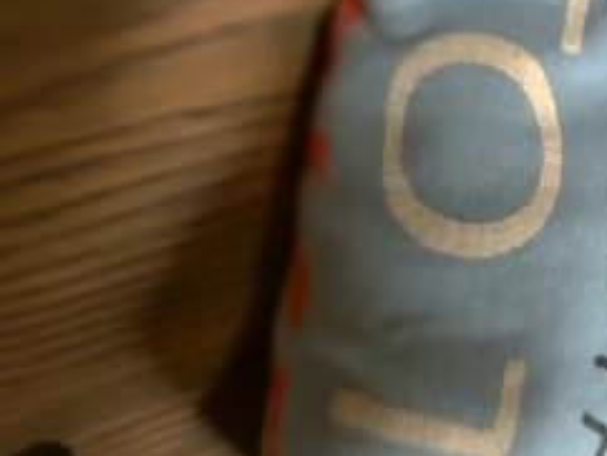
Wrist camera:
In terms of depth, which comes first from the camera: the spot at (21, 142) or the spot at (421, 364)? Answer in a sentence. Weighing the spot at (21, 142) against the spot at (421, 364) for camera distance, the nearer is the spot at (421, 364).
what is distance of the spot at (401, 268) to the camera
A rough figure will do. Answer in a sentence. The distance from the camera to the spot at (401, 268) is 14 centimeters.
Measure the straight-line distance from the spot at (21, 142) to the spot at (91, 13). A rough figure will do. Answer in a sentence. The spot at (91, 13) lies at a distance from the spot at (21, 142) of about 3 centimeters.
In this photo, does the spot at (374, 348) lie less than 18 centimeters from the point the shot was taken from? yes
